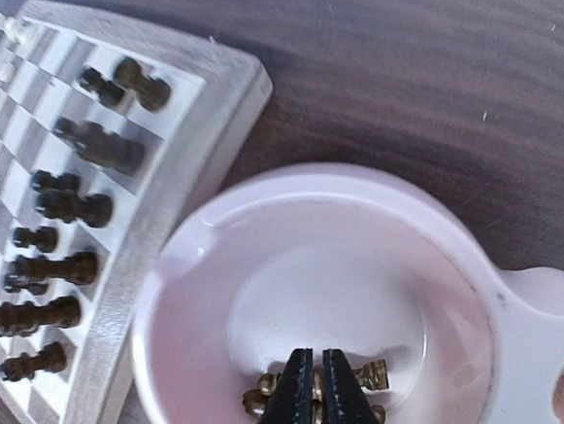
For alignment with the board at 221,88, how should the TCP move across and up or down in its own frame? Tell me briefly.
It's 43 mm left and 72 mm up.
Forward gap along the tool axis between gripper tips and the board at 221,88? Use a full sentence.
To be level with the board at 221,88, the gripper must still advance 87 mm.
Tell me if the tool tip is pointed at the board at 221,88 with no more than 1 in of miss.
no
